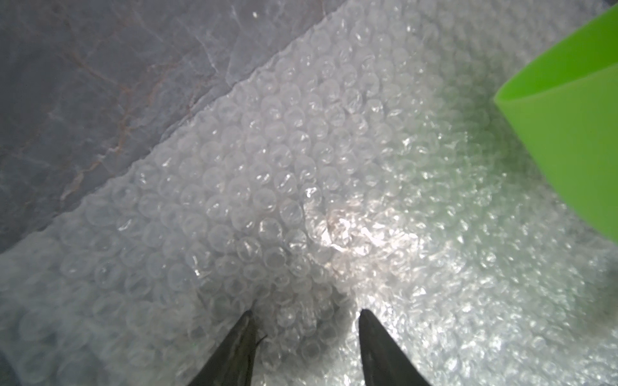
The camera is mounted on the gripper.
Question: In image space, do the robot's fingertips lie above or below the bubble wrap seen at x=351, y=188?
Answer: below

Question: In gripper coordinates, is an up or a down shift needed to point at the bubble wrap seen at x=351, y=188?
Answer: up

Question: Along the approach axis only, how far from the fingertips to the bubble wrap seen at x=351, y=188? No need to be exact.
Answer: 3 cm

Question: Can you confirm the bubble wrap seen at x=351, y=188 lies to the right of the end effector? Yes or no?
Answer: yes

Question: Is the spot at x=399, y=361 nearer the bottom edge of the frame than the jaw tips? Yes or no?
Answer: yes

